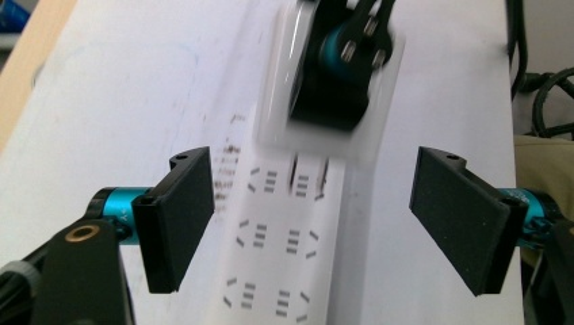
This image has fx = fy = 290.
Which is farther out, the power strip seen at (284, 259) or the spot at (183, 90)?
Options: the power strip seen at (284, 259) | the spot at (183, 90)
the spot at (183, 90)
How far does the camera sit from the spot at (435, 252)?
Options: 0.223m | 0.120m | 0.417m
0.223m
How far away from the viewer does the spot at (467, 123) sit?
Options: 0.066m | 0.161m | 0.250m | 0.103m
0.250m
